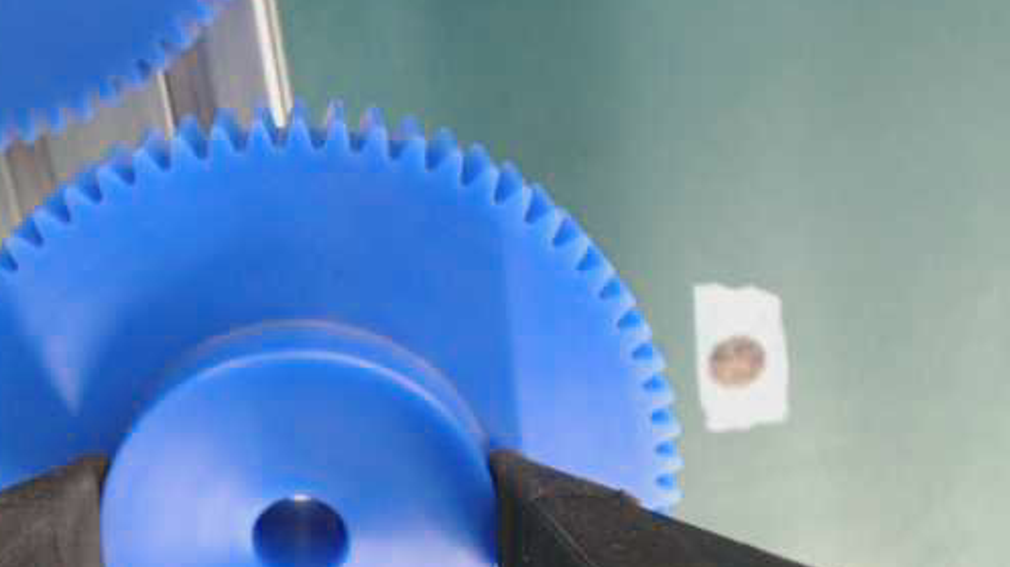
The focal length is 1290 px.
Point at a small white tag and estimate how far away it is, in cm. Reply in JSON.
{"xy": [740, 350], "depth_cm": 27.1}
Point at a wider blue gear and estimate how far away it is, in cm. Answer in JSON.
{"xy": [299, 322], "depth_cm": 16.1}
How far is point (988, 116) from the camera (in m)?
0.25
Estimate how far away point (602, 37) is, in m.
0.25
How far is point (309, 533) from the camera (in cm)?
16.2
